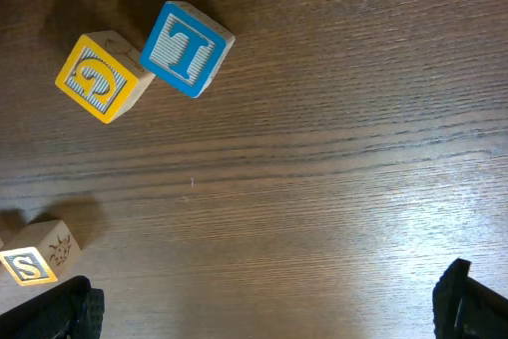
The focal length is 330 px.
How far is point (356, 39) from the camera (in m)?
0.17
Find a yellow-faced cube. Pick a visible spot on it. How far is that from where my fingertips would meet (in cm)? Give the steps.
Where the fingertips would meet: at (251, 298), depth ≈ 9.5 cm
Yellow-faced cube: at (105, 79), depth ≈ 15.2 cm
Ahead = object depth − fingertip depth = 15.2 − 9.5 = 5.7 cm
Right of the fingertips ≈ -6.9 cm
Down from the fingertips ≈ -8.2 cm
Distance = √(ahead² + right² + down²) = √(5.7² + (-6.9)² + (-8.2)²) = 12.1 cm
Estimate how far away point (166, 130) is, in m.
0.20
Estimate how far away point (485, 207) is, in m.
0.20
